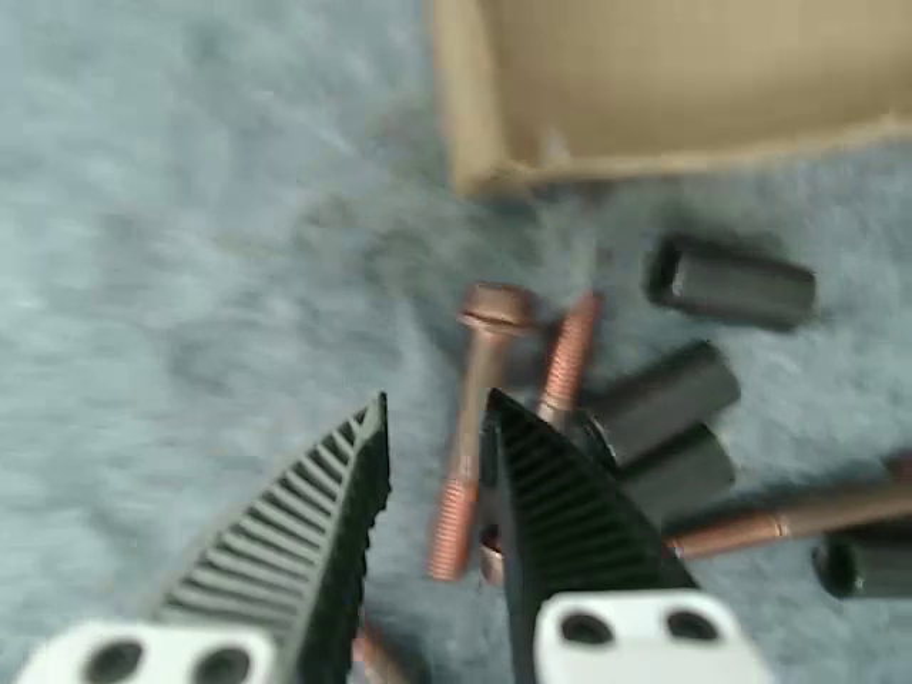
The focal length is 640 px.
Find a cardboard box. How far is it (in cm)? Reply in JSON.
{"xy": [562, 89], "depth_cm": 15.0}
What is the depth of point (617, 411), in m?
0.144
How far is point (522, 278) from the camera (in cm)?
15.5
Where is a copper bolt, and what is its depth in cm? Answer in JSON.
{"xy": [499, 309], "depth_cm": 14.2}
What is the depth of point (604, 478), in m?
0.105
